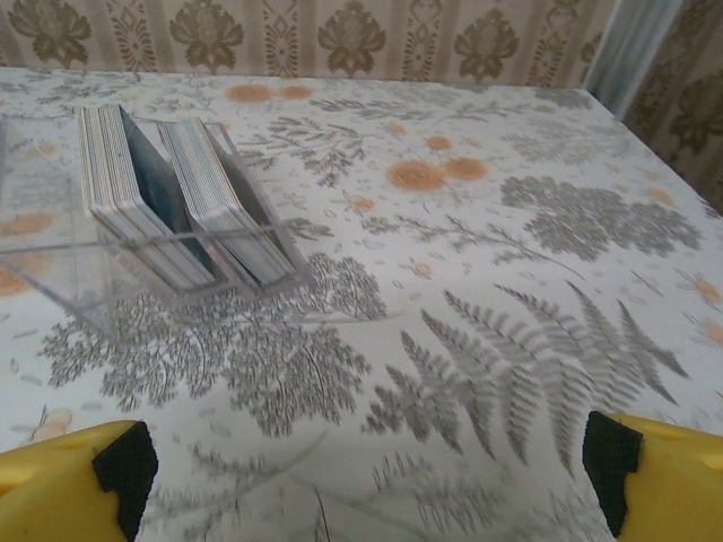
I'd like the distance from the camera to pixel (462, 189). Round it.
31 centimeters.
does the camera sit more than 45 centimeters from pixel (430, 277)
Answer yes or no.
No
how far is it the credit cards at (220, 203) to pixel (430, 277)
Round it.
About 12 centimeters apart.
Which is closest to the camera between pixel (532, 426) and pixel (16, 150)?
The nearer one is pixel (532, 426).
